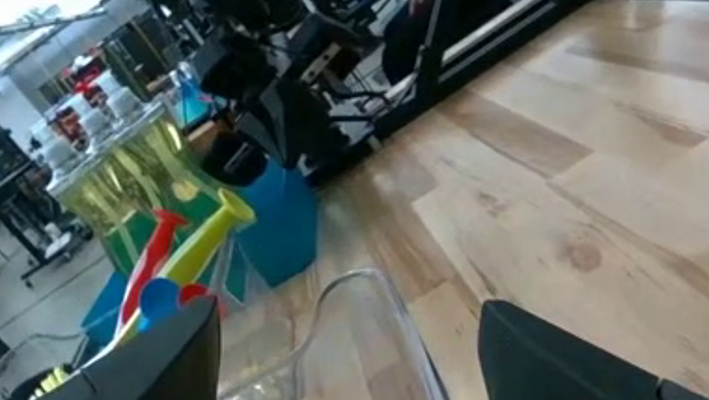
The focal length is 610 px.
In this picture, how far from the camera is pixel <116, 182>? Round it. Tell me briefly.
Seen from the camera, pixel <116, 182> lies at a depth of 59 centimetres.
Report the depth value at pixel <155, 290>. Round it. Tell me briefly.
Seen from the camera, pixel <155, 290> lies at a depth of 37 centimetres.
For this image, determine the depth of pixel <609, 253>. Round it. Tell me briefly.
From the lens, pixel <609, 253> is about 37 centimetres away.
I'm wondering how far pixel <609, 253> is from pixel <116, 182>. Round it. Tell me briefly.
Measured in 3D, the distance from pixel <116, 182> to pixel <609, 253> is 45 centimetres.
Determine whether pixel <278, 242> is positioned farther from the camera than pixel <43, 305>.
Nope.
